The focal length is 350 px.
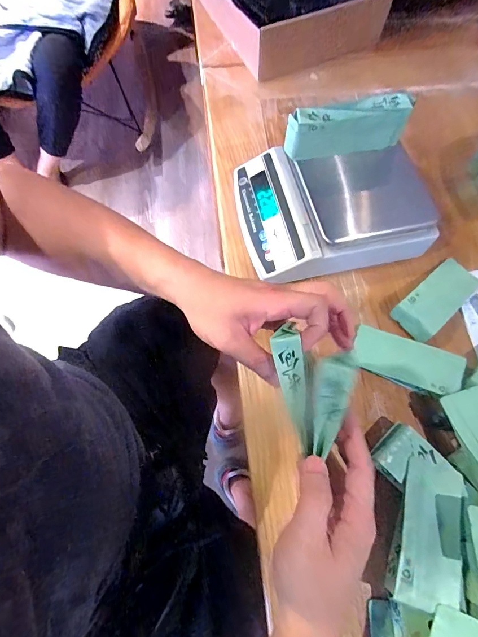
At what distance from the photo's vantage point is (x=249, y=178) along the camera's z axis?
518 millimetres

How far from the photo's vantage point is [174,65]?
1.721 meters

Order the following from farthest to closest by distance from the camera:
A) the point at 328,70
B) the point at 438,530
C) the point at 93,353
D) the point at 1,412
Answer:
1. the point at 328,70
2. the point at 93,353
3. the point at 438,530
4. the point at 1,412

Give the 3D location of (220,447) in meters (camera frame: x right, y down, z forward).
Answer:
(-0.052, 0.375, 1.029)

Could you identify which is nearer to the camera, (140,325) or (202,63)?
(140,325)

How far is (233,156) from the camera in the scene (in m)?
0.585

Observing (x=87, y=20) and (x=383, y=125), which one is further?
(x=87, y=20)

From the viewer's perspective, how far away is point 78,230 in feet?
1.093

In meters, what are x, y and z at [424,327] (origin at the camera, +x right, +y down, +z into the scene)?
(0.234, 0.011, 0.443)

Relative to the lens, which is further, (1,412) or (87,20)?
(87,20)

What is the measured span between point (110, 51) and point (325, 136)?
1072 mm

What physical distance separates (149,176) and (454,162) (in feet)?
3.951

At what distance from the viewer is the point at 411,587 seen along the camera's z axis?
0.321 m

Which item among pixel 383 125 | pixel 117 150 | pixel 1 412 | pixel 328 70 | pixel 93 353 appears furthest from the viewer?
pixel 117 150

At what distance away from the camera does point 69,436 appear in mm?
307

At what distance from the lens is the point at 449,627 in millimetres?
308

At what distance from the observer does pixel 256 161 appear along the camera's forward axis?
0.515 m

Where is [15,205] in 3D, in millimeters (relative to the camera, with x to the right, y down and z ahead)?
(-207, -104, 328)

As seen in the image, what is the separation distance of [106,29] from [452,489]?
1.422m

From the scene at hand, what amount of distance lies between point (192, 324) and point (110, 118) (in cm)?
140.4

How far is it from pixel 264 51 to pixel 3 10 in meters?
1.009

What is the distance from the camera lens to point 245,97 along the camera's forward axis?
0.619 meters

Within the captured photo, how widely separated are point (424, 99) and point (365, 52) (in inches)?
5.60
